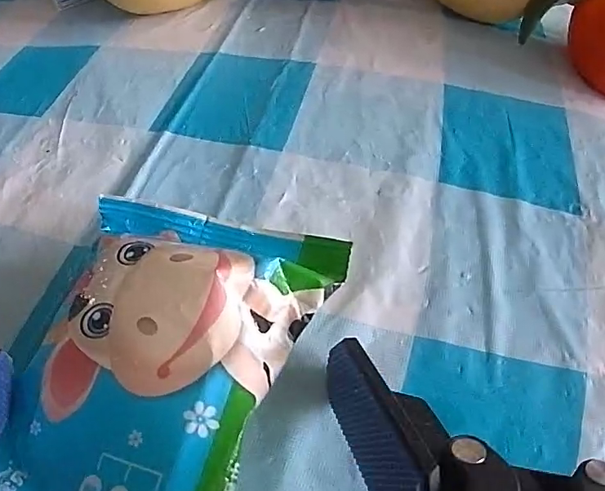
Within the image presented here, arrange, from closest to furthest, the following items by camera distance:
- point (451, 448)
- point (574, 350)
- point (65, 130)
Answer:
point (451, 448), point (574, 350), point (65, 130)

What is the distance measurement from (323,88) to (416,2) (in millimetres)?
93

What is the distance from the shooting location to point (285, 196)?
165mm

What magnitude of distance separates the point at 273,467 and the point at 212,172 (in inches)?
4.02

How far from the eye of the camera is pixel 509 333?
13.6 centimetres

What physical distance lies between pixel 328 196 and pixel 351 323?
46 mm

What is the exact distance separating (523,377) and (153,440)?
99mm

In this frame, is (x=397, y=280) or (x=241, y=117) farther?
(x=241, y=117)

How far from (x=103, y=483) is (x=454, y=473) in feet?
0.223

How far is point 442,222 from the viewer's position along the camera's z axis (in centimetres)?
15.8

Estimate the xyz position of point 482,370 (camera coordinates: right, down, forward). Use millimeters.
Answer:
(51, 34, 130)

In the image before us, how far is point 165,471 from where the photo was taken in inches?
3.46

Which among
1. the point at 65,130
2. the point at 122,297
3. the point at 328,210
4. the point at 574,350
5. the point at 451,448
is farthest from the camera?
the point at 65,130

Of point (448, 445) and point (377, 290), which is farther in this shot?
point (377, 290)

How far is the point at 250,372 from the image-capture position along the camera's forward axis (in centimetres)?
10.1

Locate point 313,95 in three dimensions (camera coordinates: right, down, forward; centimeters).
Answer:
(0.6, -6.0, 19.6)

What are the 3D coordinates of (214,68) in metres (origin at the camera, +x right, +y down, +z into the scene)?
(-0.037, -0.078, 0.208)

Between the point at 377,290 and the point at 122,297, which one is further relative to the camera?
the point at 377,290

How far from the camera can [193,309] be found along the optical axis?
105 millimetres

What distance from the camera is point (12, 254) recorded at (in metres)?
0.152

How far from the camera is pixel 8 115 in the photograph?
19.8 cm

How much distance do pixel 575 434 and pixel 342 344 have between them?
0.074 m

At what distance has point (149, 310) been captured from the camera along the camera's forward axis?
0.348 ft
